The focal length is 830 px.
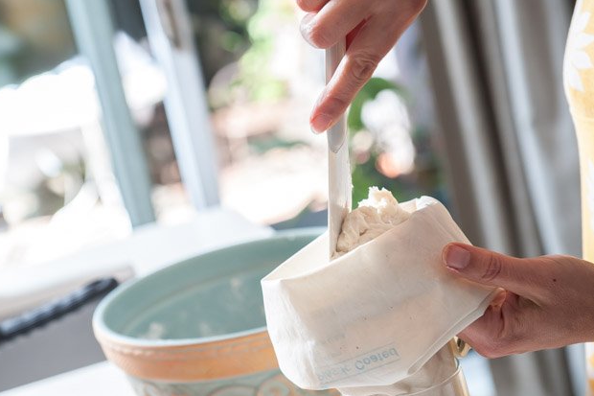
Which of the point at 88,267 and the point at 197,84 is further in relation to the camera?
the point at 197,84

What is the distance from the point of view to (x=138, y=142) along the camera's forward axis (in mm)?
2469

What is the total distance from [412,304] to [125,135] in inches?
78.7

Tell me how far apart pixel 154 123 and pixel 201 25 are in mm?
464

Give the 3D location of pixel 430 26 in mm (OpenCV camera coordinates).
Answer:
(335, -430, 2080)

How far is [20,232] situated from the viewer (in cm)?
265

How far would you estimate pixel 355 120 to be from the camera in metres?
2.64

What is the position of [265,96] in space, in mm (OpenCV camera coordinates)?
(-113, -369, 3021)

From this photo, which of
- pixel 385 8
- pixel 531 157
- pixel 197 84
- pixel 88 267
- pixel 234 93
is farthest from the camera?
pixel 234 93

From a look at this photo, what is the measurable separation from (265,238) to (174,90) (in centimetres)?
154

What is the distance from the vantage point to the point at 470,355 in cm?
277

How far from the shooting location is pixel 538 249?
2.16 meters

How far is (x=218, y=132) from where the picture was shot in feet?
9.95

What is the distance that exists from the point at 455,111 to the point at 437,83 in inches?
3.4

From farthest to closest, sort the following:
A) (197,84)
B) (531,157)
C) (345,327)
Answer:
(197,84), (531,157), (345,327)

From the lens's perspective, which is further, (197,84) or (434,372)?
(197,84)

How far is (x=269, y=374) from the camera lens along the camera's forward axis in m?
0.72

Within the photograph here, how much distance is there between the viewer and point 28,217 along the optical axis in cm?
260

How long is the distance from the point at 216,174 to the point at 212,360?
72.9 inches

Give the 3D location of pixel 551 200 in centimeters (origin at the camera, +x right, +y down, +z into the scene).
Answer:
(62, 1, 201)

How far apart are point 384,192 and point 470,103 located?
4.96 ft

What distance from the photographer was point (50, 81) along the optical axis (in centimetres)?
243

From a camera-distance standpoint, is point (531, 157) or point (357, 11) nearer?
point (357, 11)
